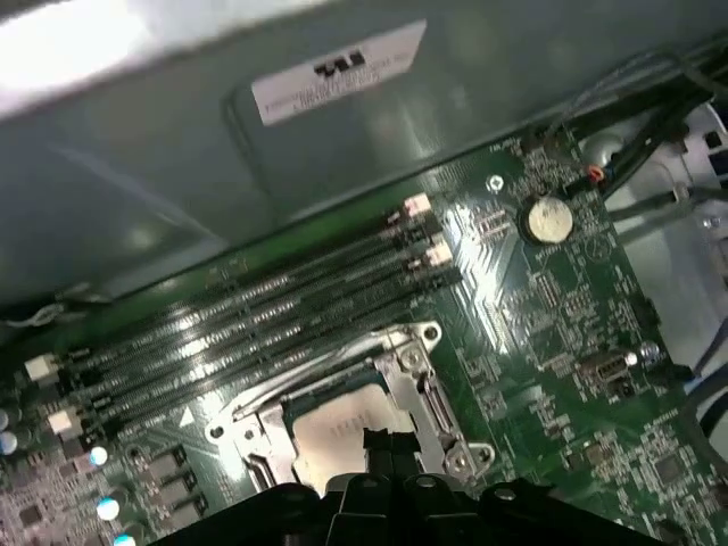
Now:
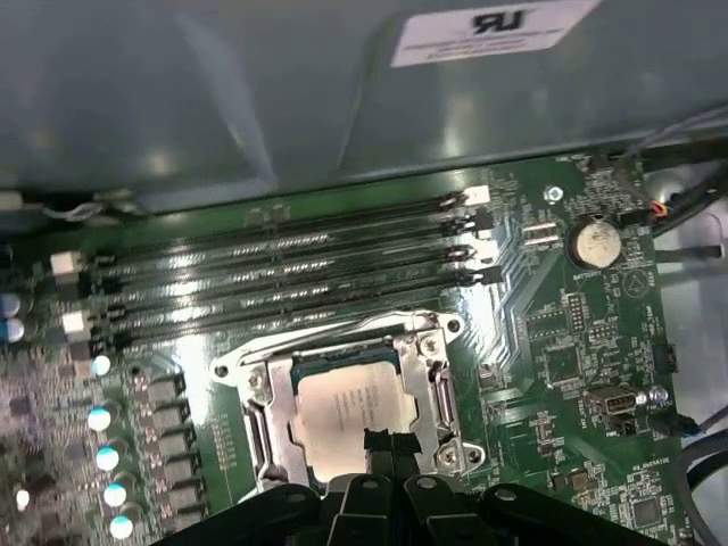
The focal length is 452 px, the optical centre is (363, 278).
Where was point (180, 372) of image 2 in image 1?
[177, 443]
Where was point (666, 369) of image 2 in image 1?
[649, 323]
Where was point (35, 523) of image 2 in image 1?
out of view
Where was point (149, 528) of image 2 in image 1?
out of view
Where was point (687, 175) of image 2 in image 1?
[623, 132]
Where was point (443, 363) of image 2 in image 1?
[428, 372]
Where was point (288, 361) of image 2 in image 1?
[277, 407]
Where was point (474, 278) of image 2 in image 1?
[437, 283]
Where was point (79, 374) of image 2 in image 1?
[80, 470]
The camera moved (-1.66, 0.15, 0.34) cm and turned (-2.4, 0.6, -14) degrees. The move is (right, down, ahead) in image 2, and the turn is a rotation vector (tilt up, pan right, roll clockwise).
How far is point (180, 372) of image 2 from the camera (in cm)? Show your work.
Same point in image 1: (177, 443)
Lens distortion: small
Without the rotation = (177, 443) rotated by (2.4, -0.6, 14) degrees = (142, 373)
Parallax in x = 142 - 180 = -38 px
Pixels from centre = 142 - 363 = -221 px
Depth = (focal length * move right - pixels from centre * move ahead) / parallax = (452 * (-1.66) - (-221) * 0.34) / (-38) = (-750.32 - (-75.14)) / (-38) = -675.18 / (-38) = 17.8 cm
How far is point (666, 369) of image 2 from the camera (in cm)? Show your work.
Same point in image 1: (649, 323)
Lens distortion: small
Without the rotation = (649, 323) rotated by (2.4, -0.6, 14) degrees = (624, 370)
Parallax in x = 624 - 666 = -42 px
Pixels from centre = 624 - 363 = 261 px
Depth = (focal length * move right - pixels from centre * move ahead) / parallax = (452 * (-1.66) - 261 * 0.34) / (-42) = (-750.32 - 88.74) / (-42) = -839.06 / (-42) = 20.0 cm
